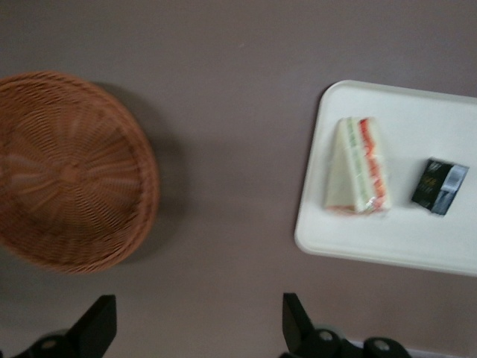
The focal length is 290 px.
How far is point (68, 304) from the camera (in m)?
0.520
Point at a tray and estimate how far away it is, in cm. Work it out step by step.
Pixel: (387, 247)
Edge pixels: (384, 263), (408, 89)
Span in the image = sqrt((408 - 384)^2 + (263 - 89)^2) = 176 px
Real span ≈ 27.3 cm
Distance = focal length * real span / span in the image = 290 * 27.3 / 176 = 45.0 cm
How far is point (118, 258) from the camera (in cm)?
43.5
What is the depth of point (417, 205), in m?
0.448
